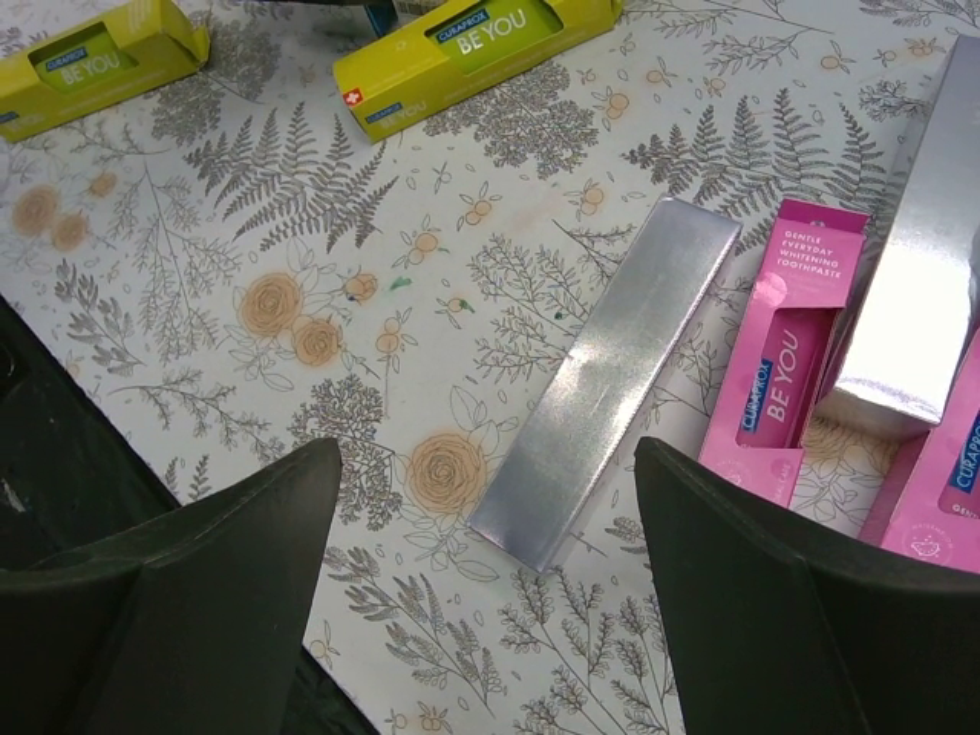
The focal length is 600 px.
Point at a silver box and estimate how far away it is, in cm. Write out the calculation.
Position in the image: (548, 473)
Opposite edges: (506, 550), (700, 209)
Size in the image = sqrt((700 - 506)^2 + (550 - 209)^2) = 392 px
True size ≈ 16.4 cm
Distance = focal length * true size / size in the image = 600 * 16.4 / 392 = 25.1 cm
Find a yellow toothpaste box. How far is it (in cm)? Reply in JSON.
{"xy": [464, 46], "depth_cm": 33.5}
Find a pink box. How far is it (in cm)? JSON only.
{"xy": [767, 397], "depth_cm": 24.6}
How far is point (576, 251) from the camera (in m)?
0.31
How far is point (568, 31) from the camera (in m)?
0.34
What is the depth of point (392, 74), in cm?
33.0
